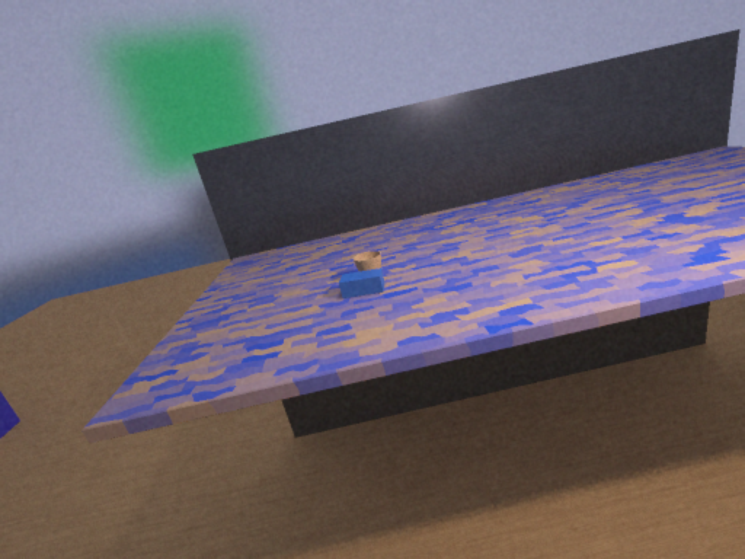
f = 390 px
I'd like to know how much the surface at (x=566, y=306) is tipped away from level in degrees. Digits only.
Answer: 0
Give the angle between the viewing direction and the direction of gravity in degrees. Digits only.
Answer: 69
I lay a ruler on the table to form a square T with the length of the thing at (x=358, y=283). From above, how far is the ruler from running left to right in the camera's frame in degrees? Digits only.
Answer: 79
